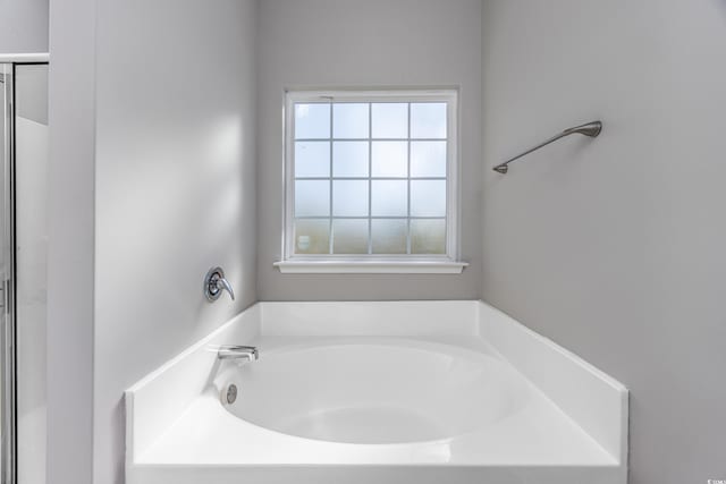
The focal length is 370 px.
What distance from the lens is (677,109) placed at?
2.43 ft

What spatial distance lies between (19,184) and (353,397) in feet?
4.82

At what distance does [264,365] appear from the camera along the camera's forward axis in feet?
5.36

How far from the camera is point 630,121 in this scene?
872mm

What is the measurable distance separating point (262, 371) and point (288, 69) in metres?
1.51

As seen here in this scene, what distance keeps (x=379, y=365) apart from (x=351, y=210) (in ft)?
2.78

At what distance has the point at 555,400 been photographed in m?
1.15

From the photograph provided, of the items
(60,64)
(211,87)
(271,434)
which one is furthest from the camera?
(211,87)

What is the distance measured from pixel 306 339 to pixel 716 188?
1655mm

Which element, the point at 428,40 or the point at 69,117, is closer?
the point at 69,117

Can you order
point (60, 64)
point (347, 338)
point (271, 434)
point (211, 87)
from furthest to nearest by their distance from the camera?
point (347, 338) → point (211, 87) → point (271, 434) → point (60, 64)

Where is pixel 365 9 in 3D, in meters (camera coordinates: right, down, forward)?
(0.01, -1.22, 1.96)

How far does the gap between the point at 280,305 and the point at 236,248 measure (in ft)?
1.50

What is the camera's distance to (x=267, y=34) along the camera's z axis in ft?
6.44

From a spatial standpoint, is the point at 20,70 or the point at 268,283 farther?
the point at 268,283

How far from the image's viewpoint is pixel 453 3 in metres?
1.95

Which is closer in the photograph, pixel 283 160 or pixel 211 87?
pixel 211 87

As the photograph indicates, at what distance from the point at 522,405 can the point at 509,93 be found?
1.23m

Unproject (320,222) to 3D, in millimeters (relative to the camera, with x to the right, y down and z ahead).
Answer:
(-240, -109, 2105)

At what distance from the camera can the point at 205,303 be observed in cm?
134

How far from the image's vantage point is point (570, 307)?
1.13m

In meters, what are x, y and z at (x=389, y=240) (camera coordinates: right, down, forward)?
(0.15, -0.01, 2.11)

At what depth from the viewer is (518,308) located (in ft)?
4.99
